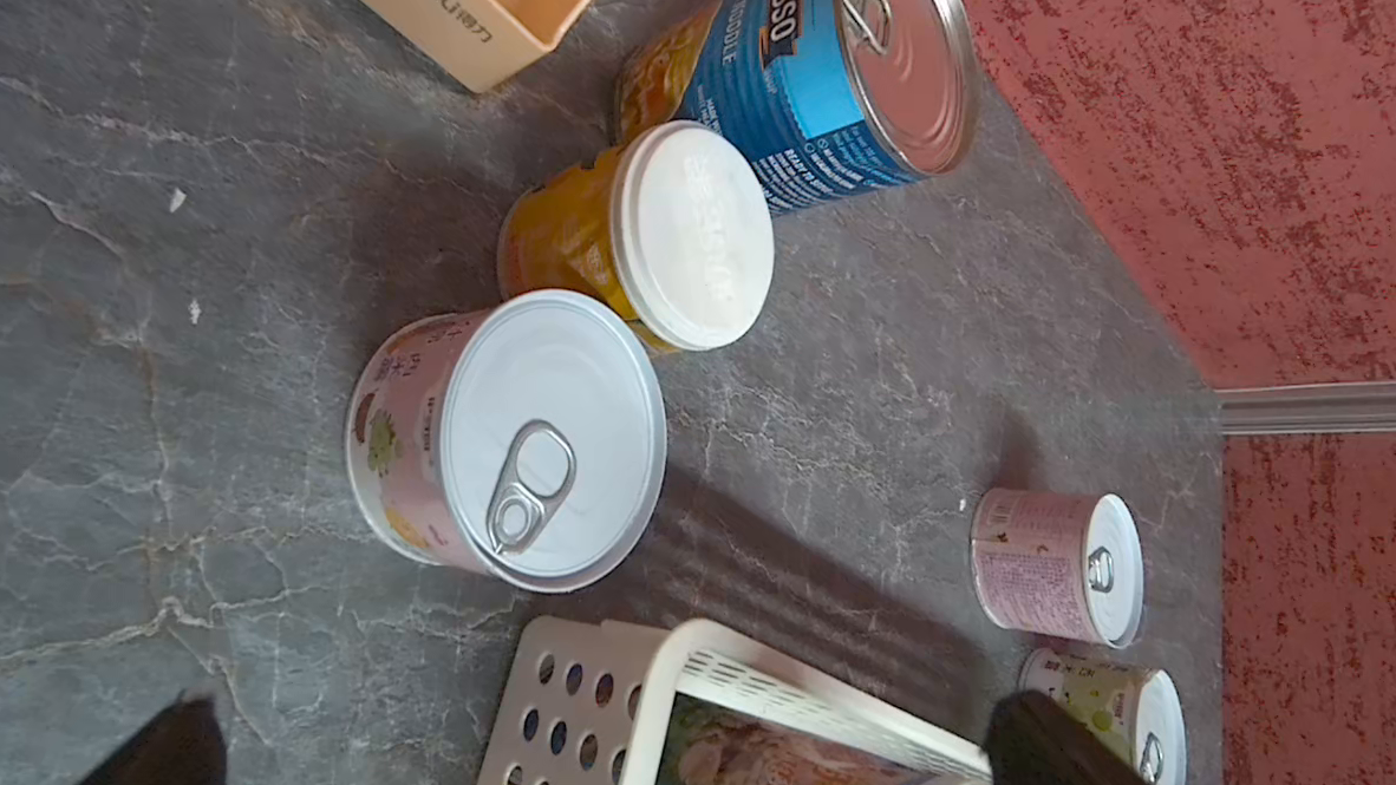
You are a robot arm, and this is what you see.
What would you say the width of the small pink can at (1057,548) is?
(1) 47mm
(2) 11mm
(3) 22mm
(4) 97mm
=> 4
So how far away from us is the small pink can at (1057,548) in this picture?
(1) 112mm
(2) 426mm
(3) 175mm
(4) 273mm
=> 2
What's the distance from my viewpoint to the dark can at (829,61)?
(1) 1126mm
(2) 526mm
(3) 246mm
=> 3
